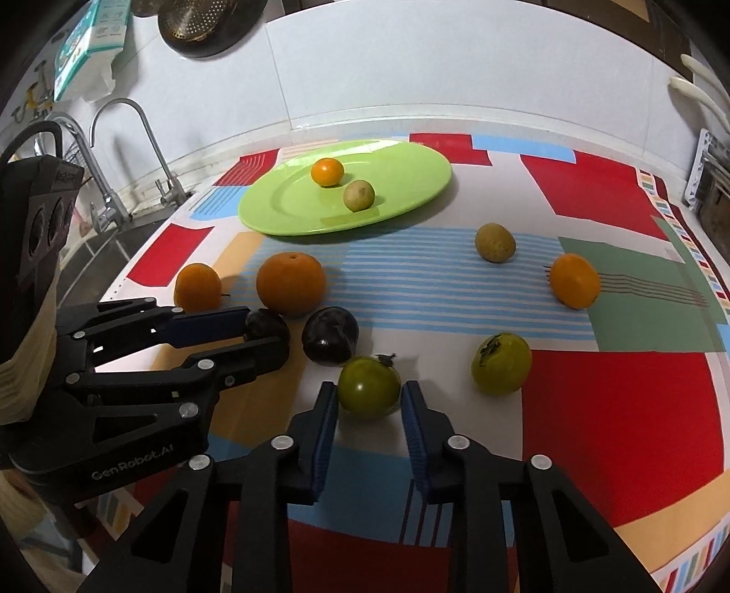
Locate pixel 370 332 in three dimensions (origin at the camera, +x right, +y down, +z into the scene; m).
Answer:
(0.000, 0.010, 0.155)

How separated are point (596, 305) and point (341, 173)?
0.830ft

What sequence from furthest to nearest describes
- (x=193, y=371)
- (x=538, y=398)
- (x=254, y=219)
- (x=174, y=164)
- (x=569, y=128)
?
(x=174, y=164), (x=569, y=128), (x=254, y=219), (x=538, y=398), (x=193, y=371)

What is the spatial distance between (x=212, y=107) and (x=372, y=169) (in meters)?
0.35

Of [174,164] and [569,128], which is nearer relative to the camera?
[569,128]

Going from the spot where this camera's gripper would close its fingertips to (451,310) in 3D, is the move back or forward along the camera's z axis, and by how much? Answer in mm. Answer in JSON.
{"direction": "forward", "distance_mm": 27}

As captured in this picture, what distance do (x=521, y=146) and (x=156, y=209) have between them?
2.219ft

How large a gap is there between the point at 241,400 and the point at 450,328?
0.12 m

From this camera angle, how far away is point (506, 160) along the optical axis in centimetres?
28.6

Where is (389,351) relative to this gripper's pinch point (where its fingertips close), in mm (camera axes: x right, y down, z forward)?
(9, -17, 16)

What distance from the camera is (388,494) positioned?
0.329ft

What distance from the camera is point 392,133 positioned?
0.34 metres

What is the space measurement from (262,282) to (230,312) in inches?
1.01

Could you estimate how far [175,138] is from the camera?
1.260ft

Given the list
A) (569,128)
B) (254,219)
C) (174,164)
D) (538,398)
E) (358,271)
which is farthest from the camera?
(174,164)

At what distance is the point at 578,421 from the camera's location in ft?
0.34

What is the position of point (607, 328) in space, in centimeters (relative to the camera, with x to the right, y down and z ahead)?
(14.9, 0.9, 12.9)

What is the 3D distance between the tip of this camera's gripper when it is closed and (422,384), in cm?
2.4

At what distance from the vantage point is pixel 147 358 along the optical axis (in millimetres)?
166

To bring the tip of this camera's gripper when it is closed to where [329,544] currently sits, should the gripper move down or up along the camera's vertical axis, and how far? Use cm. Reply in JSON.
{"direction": "down", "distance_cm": 6.0}

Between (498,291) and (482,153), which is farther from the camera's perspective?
(482,153)

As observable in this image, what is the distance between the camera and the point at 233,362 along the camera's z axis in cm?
11.4

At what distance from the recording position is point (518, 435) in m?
0.11

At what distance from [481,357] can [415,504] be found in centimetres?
6.9

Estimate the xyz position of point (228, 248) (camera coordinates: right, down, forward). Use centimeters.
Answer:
(-13.3, -6.1, 23.6)

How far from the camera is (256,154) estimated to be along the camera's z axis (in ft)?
1.28
